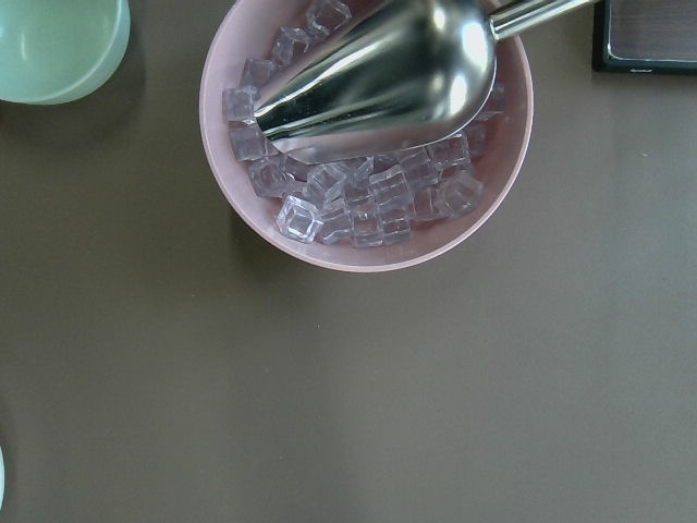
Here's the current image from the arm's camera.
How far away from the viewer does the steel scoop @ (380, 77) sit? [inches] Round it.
Somewhere near 12in.

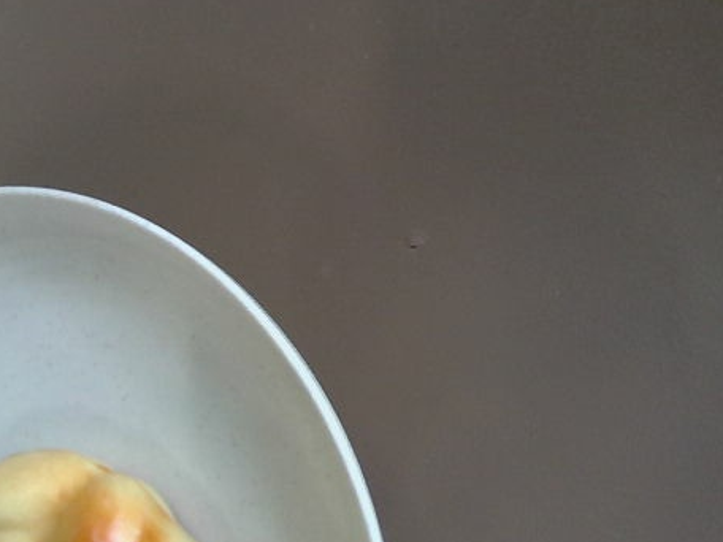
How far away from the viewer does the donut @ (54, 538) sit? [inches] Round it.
Somewhere near 7in.

